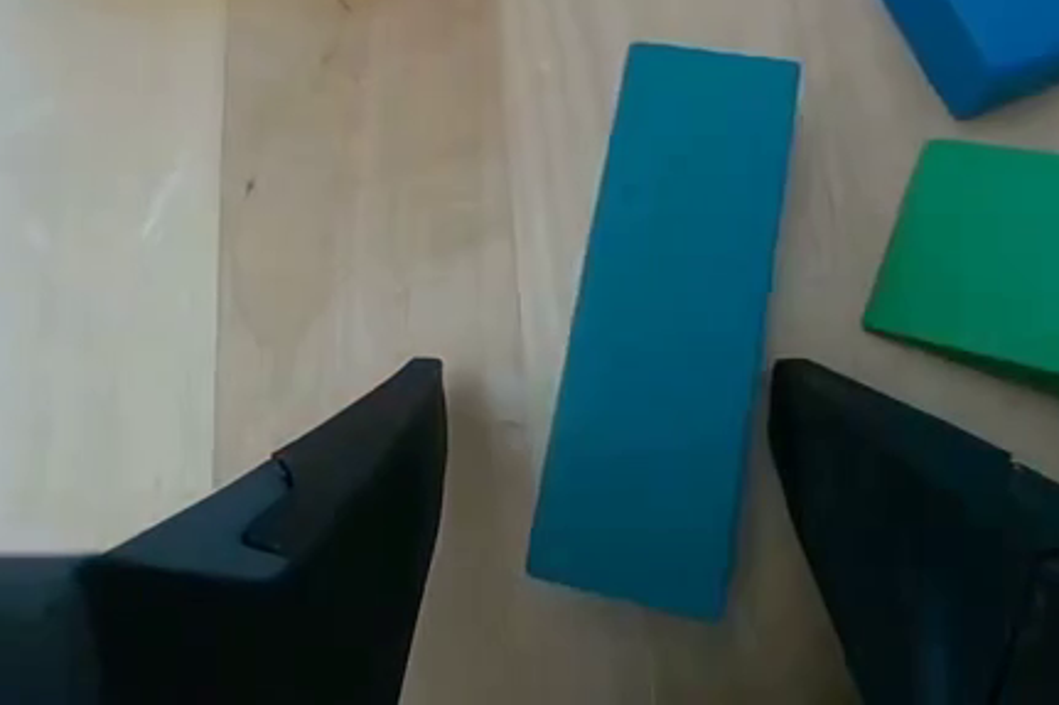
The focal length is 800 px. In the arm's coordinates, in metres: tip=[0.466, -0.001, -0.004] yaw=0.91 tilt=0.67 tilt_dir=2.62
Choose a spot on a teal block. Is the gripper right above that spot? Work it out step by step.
Teal block: at (667, 323)
Spot straight below the gripper: (610, 409)
Offset right in the picture ≈ 0.007 m
Offset up in the picture ≈ 0.008 m
Picture right, in the arm's axes = (cos(yaw), sin(yaw)) = (cos(0.91), sin(0.91)) = (0.614, 0.790)
Picture up, in the arm's axes = (-sin(yaw), cos(yaw)) = (-0.790, 0.614)
Move = offset right · picture right + offset up · picture up = 0.007 · (0.614, 0.790) + 0.008 · (-0.790, 0.614) = (-0.002, 0.010) m
Goal = tip + move = (0.466, -0.001) + (-0.002, 0.010) = (0.464, 0.009) m
Length of the move = √((-0.002)² + 0.010²) = 0.010 m
Lined up (within 0.02 m)? 0.010 < 0.02, so yes
